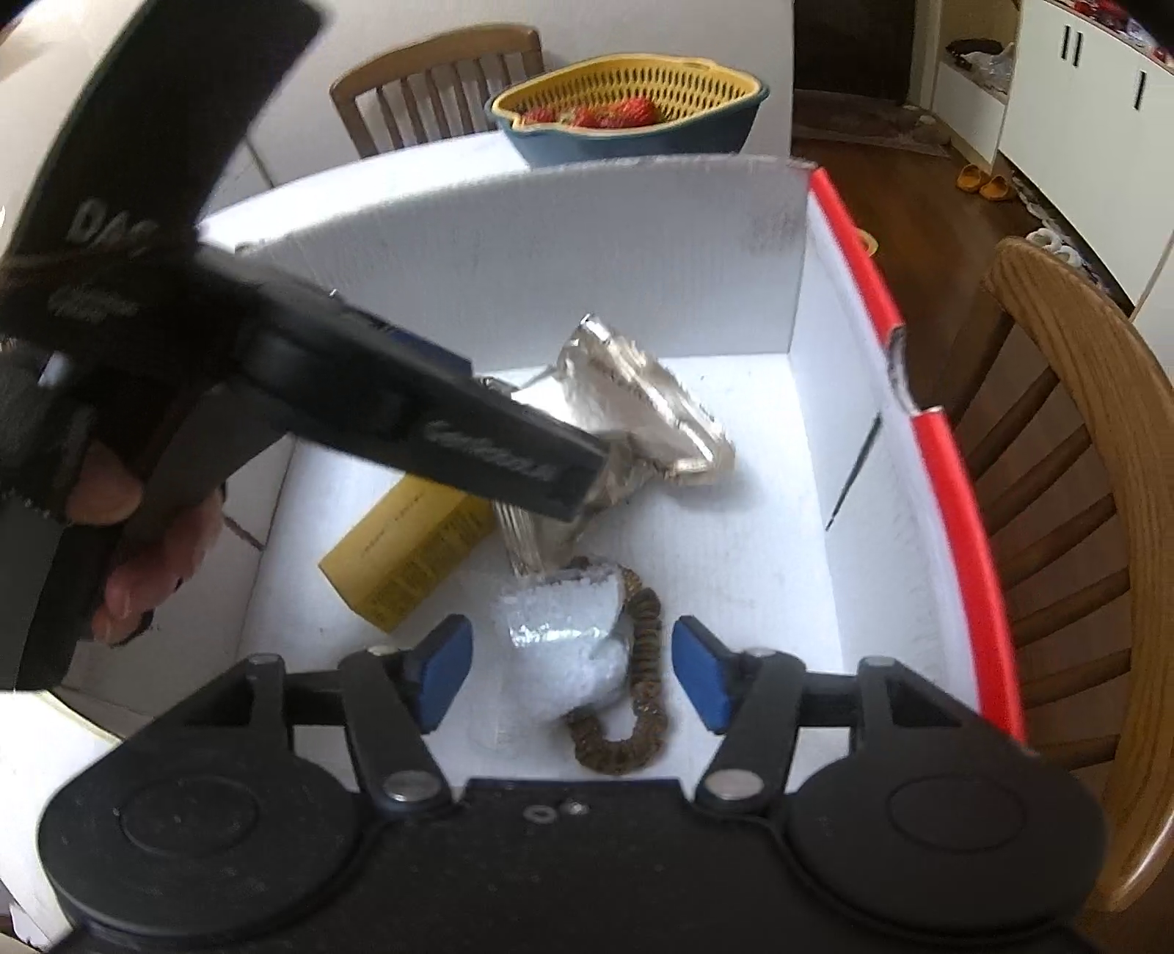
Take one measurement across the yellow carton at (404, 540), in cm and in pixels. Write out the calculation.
Physical span ~ 4.1 cm
Edge pixels: (372, 508), (444, 580)
Span in pixels = sqrt((444 - 372)**2 + (580 - 508)**2) = 102 px
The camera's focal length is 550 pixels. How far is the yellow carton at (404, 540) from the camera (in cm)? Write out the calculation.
Depth = focal length * physical span / span in pixels = 550 * 4.1 / 102 = 22.1 cm
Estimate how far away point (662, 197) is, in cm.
19.0
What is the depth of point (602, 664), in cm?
17.2
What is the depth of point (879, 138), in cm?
169.6
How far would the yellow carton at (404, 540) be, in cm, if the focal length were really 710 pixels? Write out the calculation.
Depth = focal length * physical span / span in pixels = 710 * 4.1 / 102 = 28.5 cm
